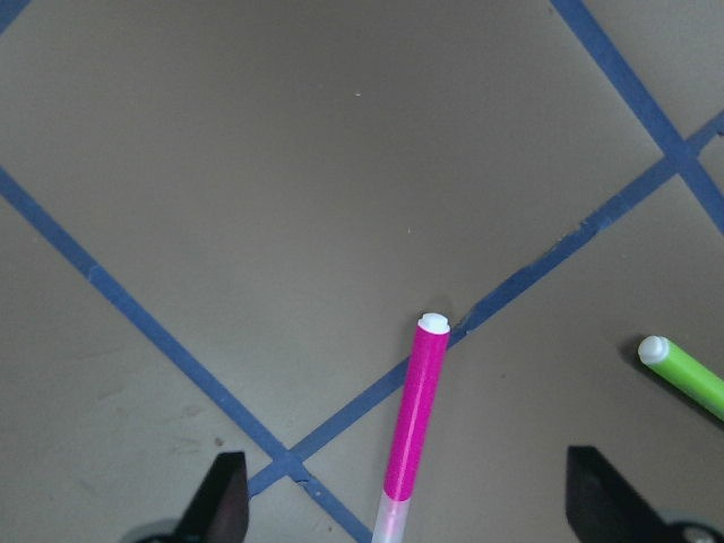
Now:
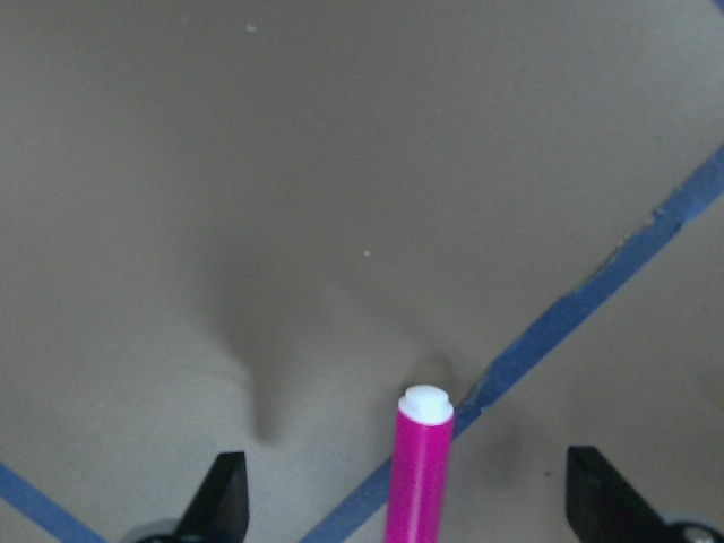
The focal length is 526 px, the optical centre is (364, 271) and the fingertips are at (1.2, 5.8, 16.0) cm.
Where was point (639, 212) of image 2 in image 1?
[572, 222]
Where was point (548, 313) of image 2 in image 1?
[512, 277]
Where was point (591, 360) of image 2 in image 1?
[535, 308]
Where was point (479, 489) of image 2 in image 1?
[460, 382]
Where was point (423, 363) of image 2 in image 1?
[435, 300]
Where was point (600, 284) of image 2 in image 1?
[545, 263]
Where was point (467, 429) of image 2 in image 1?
[457, 343]
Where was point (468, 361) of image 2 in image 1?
[462, 301]
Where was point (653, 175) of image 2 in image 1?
[582, 201]
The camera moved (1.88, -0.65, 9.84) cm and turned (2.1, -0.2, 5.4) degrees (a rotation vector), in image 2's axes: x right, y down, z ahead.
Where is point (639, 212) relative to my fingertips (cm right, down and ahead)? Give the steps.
Match in image 1: (572, 222)
Lens distortion: small
Without the rotation = (572, 222) rotated by (-2.1, 0.2, -5.4) degrees = (569, 222)
Parallax in x = 569 − 639 = -70 px
Pixels from centre = 569 − 364 = 205 px
Depth = (focal length × move right − pixels from centre × move ahead) / parallax = (526 × 1.88 − 205 × 9.84) / (-70) = (988.88 − 2017.2) / (-70) = -1028.32 / (-70) = 14.7 cm
Right of the camera = (x − centre x) × depth / focal length = (639 − 364) × 14.7 / 526 = 7.7 cm
Down from the camera = (y − centre y) × depth / focal length = (212 − 271) × 14.7 / 526 = -1.6 cm
Offset = (right, down, depth) − fingertips = (7.7, -1.6, 14.7) − (1.2, 5.8, 16.0) = (6.5, -7.4, -1.3) cm
Between the fingers? no
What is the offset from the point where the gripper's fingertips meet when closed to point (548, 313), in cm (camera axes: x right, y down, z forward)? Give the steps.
Match in image 1: (512, 277)
Lens distortion: small
Without the rotation = (512, 277) rotated by (-2.1, 0.2, -5.4) degrees = (515, 282)
Parallax in x = 515 − 548 = -33 px
Pixels from centre = 515 − 364 = 151 px
Depth = (focal length × move right − pixels from centre × move ahead) / parallax = (526 × 1.88 − 151 × 9.84) / (-33) = (988.88 − 1485.84) / (-33) = -496.96 / (-33) = 15.1 cm
Right of the camera = (x − centre x) × depth / focal length = (548 − 364) × 15.1 / 526 = 5.3 cm
Down from the camera = (y − centre y) × depth / focal length = (313 − 271) × 15.1 / 526 = 1.2 cm
Offset = (right, down, depth) − fingertips = (5.3, 1.2, 15.1) − (1.2, 5.8, 16.0) = (4.1, -4.6, -0.9) cm
Between the fingers? no
